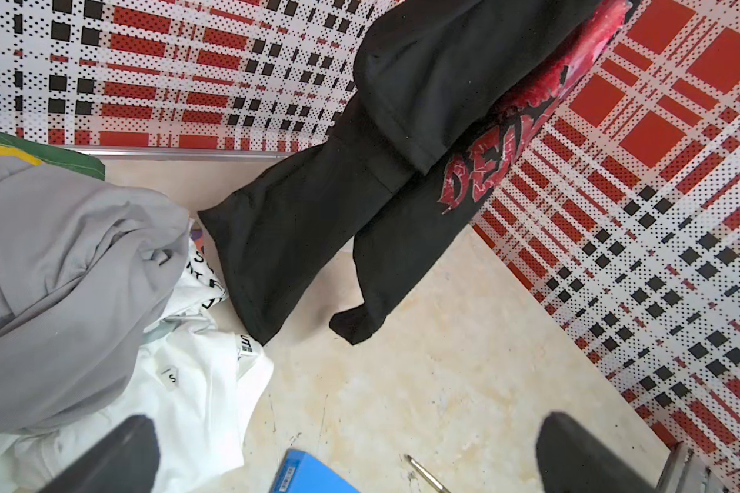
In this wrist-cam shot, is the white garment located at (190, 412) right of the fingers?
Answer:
nope
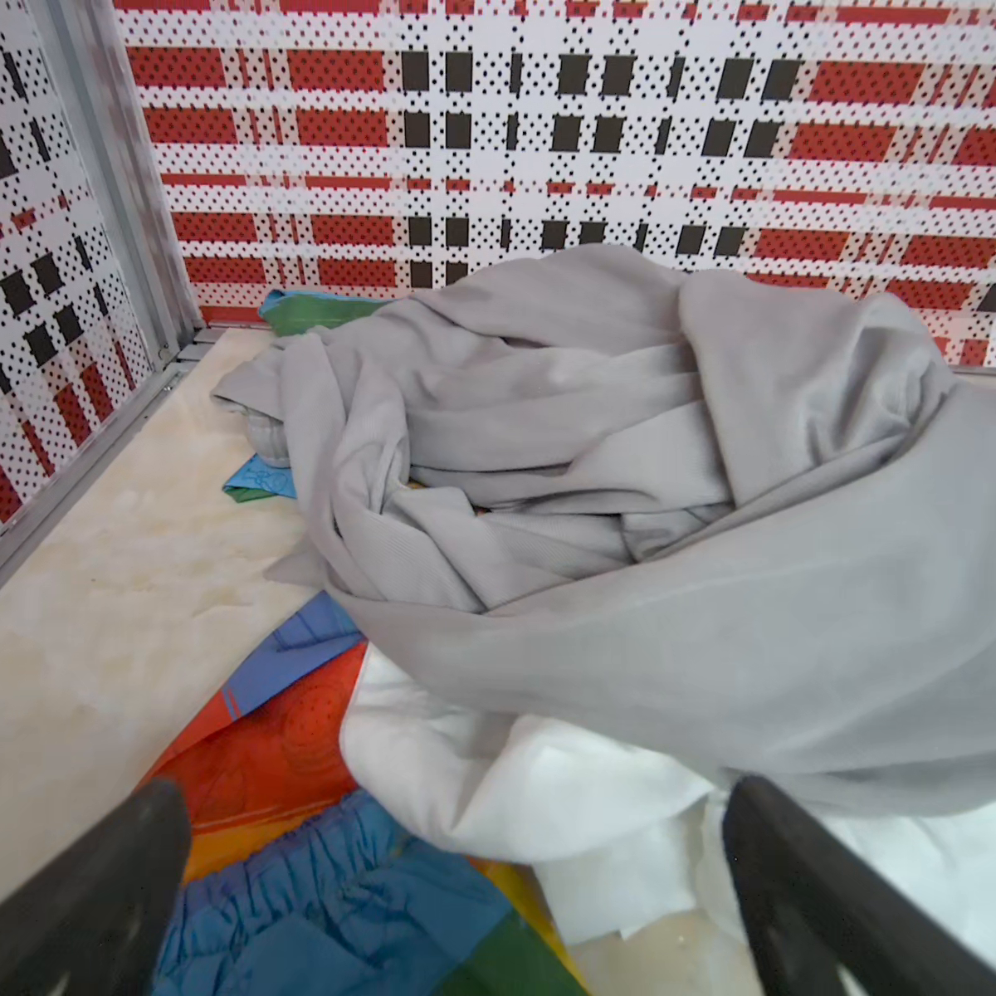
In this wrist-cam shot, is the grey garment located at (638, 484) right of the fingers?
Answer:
yep
